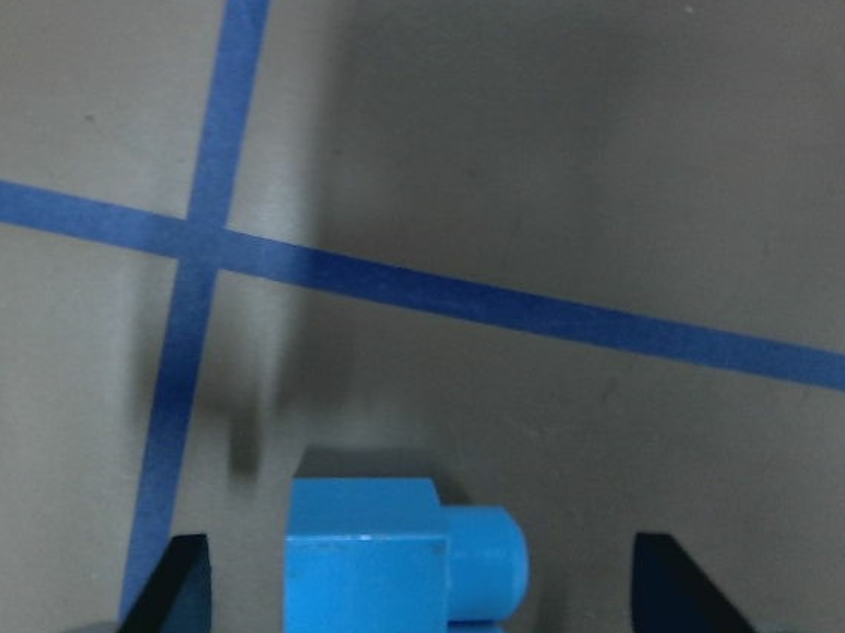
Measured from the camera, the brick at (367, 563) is 16 centimetres away.
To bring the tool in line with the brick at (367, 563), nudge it left.
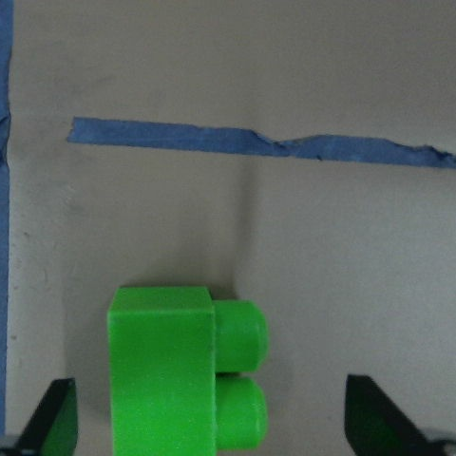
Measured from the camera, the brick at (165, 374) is 16 centimetres away.
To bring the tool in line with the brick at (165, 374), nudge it left.
